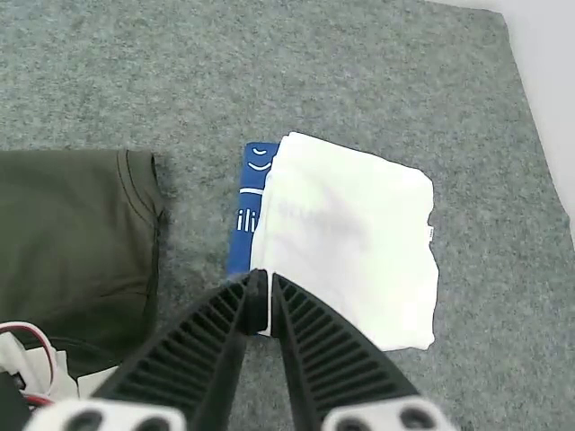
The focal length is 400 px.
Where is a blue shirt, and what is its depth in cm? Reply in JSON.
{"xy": [255, 180], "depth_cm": 35.1}
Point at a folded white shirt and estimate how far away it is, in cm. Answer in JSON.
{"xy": [351, 243], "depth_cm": 31.9}
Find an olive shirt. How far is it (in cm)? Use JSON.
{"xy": [64, 233], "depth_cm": 31.7}
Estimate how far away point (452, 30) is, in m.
0.526
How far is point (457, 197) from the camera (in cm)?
44.5
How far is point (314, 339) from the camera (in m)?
0.102
